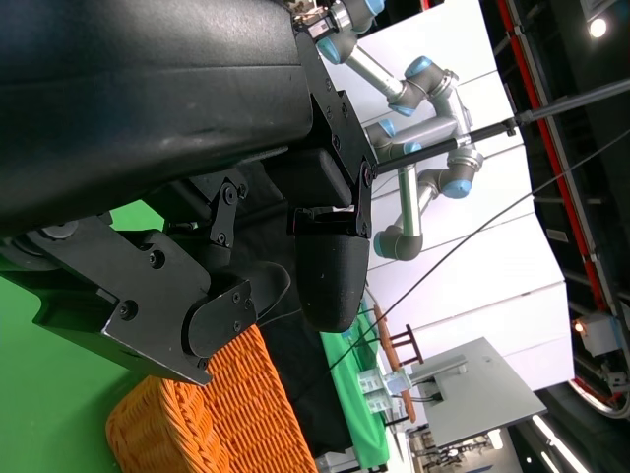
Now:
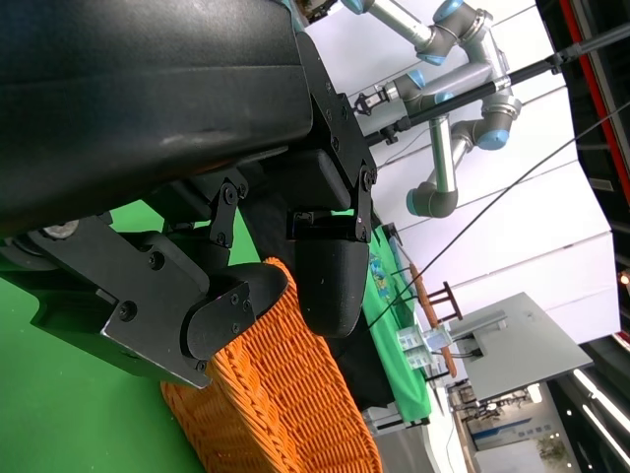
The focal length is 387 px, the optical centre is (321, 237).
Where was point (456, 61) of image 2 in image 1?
[424, 114]
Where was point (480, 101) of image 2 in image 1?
[446, 153]
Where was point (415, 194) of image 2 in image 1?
[382, 236]
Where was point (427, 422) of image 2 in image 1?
[385, 469]
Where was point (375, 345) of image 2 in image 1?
[335, 387]
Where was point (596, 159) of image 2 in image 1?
[552, 211]
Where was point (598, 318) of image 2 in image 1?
[553, 365]
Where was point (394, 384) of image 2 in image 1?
[353, 428]
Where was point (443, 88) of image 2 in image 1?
[411, 138]
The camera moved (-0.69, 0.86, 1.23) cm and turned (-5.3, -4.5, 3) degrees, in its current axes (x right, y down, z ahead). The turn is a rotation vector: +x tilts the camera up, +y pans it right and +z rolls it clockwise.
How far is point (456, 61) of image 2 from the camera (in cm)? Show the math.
In image 1: (424, 114)
Lens distortion: small
Corrected for the turn = (424, 114) rotated by (5.3, 4.5, -3) degrees = (454, 63)
Disparity in x = 454 - 456 = -2 px, too small to triangulate
Estimated depth ~ 155.2 cm
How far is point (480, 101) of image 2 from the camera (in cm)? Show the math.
In image 1: (446, 153)
Lens distortion: small
Corrected for the turn = (446, 153) rotated by (5.3, 4.5, -3) degrees = (478, 104)
Disparity in y = 104 - 101 = 3 px, too small to triangulate
Estimated depth ~ 160.8 cm
